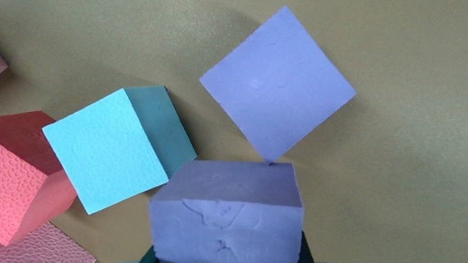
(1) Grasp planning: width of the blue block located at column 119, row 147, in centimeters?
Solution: 8.0
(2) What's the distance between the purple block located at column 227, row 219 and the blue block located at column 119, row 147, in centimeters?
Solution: 9.6
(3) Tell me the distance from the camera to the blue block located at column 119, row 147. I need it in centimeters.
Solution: 18.2
